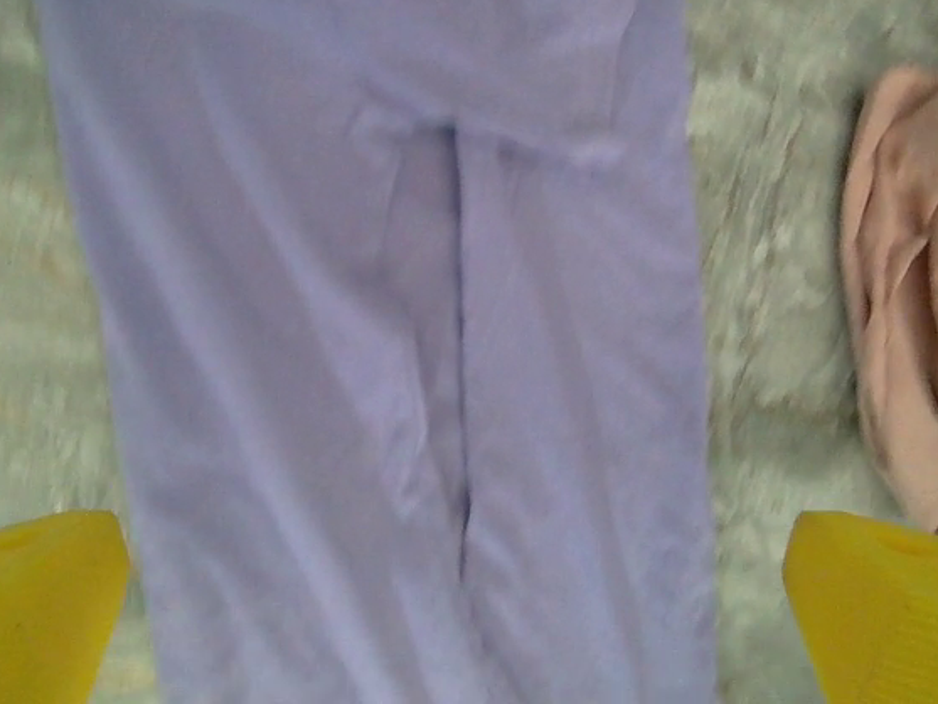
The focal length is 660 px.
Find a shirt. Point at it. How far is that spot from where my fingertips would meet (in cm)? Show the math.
Where the fingertips would meet: at (453, 549), depth ≈ 9.3 cm
Shirt: at (386, 283), depth ≈ 25.8 cm
Forward = object depth - fingertip depth = 25.8 - 9.3 = 16.5 cm
Right of the fingertips ≈ -2.4 cm
Down from the fingertips ≈ -4.2 cm
Distance = √(forward² + right² + down²) = √(16.5² + (-2.4)² + (-4.2)²) = 17.2 cm
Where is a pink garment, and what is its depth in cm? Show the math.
Pixel: (916, 283)
Opposite edges: (906, 68), (906, 514)
Span in the image = 514 - 68 = 446 px
True span ≈ 22.6 cm
Distance = focal length × true span / span in the image = 660 × 22.6 / 446 = 33.4 cm
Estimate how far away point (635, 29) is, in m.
0.298
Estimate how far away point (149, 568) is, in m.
0.230
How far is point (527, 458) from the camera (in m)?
0.279
